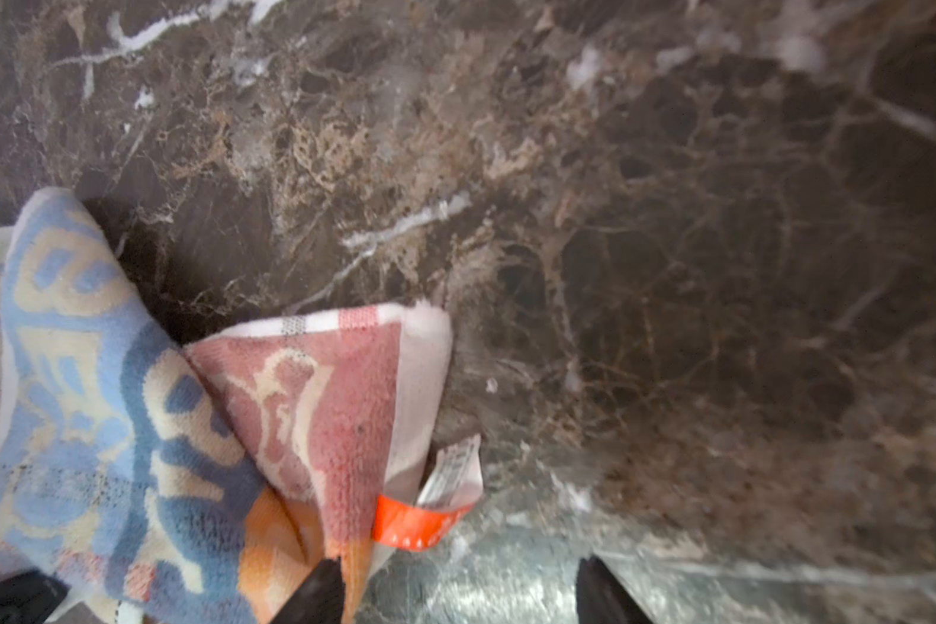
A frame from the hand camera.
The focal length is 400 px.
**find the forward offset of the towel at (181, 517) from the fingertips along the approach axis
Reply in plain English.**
Projected onto the approach axis, the distance from the fingertips to the towel at (181, 517) comes to 3.3 cm.

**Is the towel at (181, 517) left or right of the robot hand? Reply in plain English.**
In this image, the towel at (181, 517) sits on the gripper's left.

